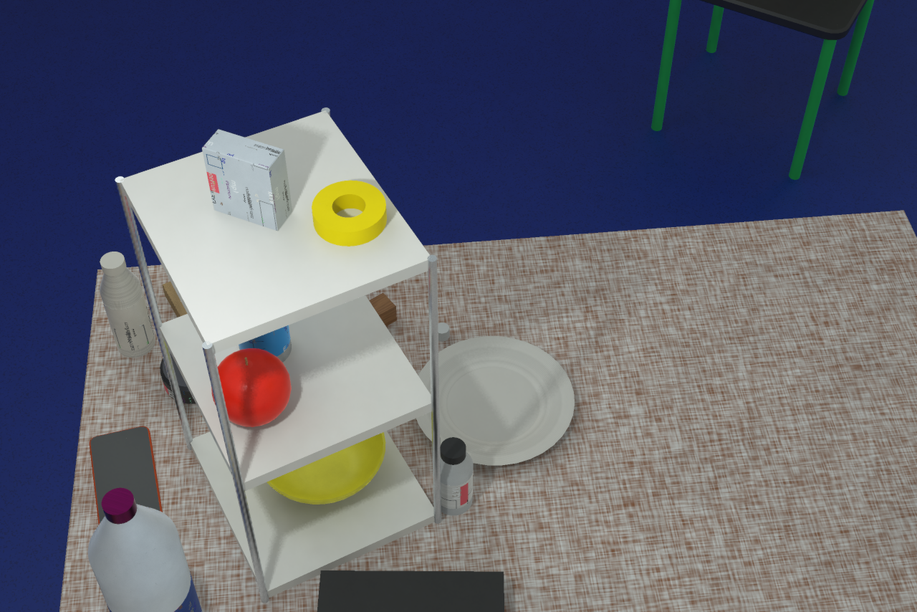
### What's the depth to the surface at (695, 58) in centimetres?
Around 360 cm

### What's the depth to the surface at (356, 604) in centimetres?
Around 144 cm

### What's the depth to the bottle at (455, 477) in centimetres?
Around 150 cm

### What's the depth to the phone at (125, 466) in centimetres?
Around 160 cm

